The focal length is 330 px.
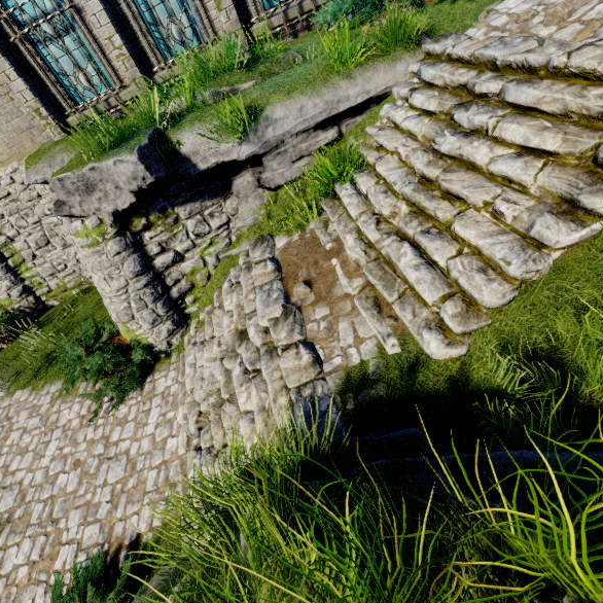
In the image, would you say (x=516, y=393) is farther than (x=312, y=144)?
No

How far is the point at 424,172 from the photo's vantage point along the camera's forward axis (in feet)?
14.6

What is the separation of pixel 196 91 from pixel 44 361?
8.76 m

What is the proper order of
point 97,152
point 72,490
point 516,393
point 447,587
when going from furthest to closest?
point 72,490 → point 97,152 → point 516,393 → point 447,587

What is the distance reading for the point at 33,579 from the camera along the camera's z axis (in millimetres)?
5570

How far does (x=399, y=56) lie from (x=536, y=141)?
3598mm

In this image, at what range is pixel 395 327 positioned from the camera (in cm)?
402

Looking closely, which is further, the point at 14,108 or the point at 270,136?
the point at 14,108

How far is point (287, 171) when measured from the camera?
6854 mm

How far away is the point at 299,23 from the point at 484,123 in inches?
302

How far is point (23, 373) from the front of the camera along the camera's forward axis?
965cm

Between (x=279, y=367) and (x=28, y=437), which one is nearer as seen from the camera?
(x=279, y=367)

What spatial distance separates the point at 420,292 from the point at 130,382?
6708 millimetres

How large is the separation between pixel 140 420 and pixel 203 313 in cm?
267

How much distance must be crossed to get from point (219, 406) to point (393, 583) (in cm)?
437

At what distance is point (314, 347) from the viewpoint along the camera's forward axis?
446 centimetres

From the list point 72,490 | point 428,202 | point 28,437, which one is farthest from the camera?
point 28,437

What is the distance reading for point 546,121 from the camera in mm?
3520

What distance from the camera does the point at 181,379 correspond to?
23.2ft

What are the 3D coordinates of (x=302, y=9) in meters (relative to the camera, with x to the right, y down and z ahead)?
(0.00, -7.63, 8.70)

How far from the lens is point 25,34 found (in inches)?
336

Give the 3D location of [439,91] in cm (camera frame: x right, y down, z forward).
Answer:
(210, -320, 511)

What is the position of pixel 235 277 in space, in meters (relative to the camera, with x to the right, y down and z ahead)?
(-1.41, -0.51, 6.92)
